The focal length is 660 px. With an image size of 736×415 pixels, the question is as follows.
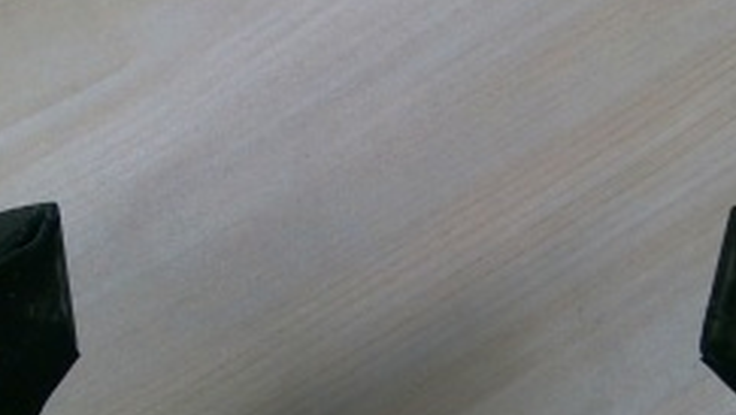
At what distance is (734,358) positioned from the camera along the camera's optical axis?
0.296 ft

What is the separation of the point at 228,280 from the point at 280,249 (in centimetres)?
1.3

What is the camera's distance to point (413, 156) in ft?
0.487

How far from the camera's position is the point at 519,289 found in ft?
0.464

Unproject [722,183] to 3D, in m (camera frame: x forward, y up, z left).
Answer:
(0.149, 0.005, -0.079)

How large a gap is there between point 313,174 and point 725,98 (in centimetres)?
9.6

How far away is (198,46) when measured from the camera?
0.154 m

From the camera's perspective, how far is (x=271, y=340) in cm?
13.7

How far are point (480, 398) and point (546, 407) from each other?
0.045 feet

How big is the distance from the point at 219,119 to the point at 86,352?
0.058m

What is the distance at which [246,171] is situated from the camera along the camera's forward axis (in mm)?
147

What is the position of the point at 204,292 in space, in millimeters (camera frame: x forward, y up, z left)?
(140, -18, 35)

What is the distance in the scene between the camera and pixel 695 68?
15.6 cm

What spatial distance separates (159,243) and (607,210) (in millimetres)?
99

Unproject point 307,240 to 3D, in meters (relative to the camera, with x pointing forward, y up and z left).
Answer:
(0.143, -0.007, 0.013)

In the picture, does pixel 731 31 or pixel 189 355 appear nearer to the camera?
pixel 189 355

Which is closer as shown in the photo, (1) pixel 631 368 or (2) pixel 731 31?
(1) pixel 631 368

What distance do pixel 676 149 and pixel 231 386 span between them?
0.111 metres

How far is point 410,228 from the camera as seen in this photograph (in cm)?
14.4

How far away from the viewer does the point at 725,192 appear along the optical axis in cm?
14.8
